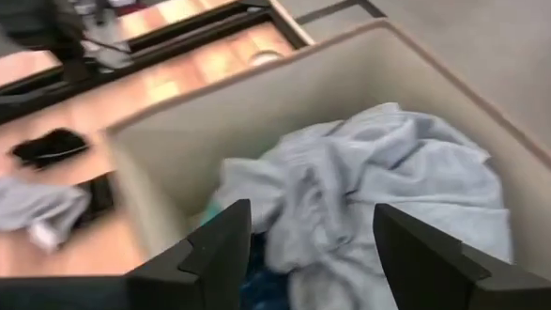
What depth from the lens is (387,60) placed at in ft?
0.981

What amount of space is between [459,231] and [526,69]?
170.5cm

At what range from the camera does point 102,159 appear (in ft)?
1.582

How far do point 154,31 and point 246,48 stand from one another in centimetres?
19.0

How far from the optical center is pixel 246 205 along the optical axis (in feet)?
0.331

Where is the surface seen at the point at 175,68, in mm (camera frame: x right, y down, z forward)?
(-185, -160, 574)

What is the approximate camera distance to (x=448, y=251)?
2.71 inches

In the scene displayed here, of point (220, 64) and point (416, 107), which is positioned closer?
point (416, 107)

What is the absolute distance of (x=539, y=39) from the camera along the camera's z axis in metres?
1.523

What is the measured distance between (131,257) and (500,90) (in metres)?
1.641

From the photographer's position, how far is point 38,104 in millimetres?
540

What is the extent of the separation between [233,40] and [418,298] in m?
0.596

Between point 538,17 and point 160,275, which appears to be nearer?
point 160,275

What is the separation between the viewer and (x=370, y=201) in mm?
229

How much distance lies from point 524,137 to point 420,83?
0.306ft

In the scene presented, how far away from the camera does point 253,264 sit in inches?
9.53

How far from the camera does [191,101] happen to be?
0.812ft

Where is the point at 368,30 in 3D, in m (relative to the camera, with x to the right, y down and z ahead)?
(0.087, -0.116, 0.283)

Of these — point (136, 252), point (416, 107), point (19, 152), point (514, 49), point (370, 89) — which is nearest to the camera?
point (416, 107)

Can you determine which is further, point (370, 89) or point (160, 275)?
point (370, 89)

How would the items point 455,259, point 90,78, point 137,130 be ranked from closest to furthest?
1. point 455,259
2. point 137,130
3. point 90,78

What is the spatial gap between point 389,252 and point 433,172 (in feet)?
0.504

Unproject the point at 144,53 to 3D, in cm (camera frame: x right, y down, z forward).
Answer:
(-24.6, -19.1, 58.2)
